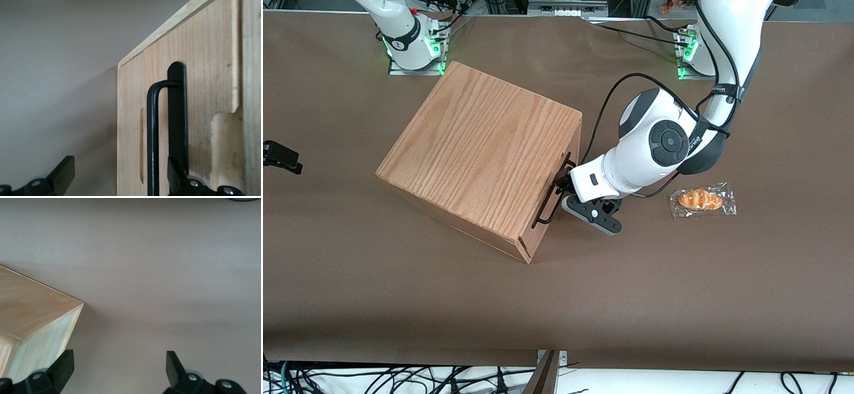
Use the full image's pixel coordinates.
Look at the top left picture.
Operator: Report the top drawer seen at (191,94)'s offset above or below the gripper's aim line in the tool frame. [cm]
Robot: up by 5.8
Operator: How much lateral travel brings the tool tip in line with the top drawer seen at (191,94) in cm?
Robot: right by 7.3
